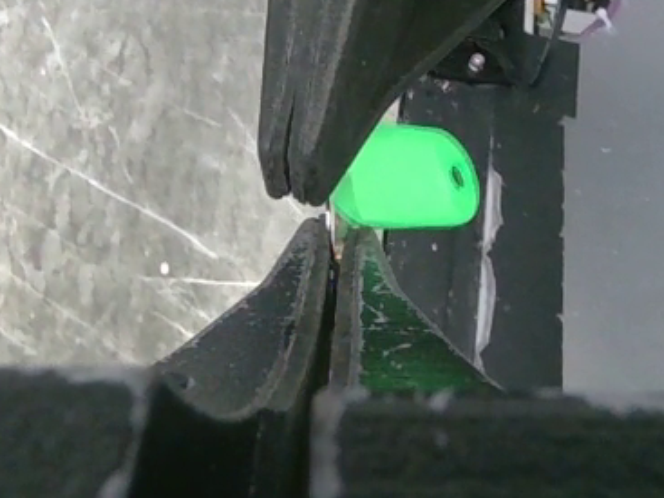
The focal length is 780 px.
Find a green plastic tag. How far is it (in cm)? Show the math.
Pixel: (407, 187)
Edge pixels: (405, 125), (405, 229)
Apparent size = 229 - 125 = 104 px
Real size ≈ 1.9 cm
Distance from the camera = focal length × real size / apparent size = 780 × 1.9 / 104 = 14.2 cm
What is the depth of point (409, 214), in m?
0.144
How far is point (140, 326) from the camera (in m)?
0.473
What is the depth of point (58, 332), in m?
0.467
